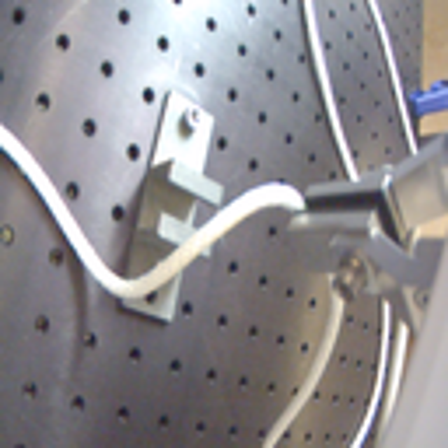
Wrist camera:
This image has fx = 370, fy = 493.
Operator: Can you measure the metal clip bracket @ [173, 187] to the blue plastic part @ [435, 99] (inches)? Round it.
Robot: About 12 inches.
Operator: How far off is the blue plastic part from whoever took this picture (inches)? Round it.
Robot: About 14 inches.
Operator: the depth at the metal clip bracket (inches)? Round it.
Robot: About 7 inches.
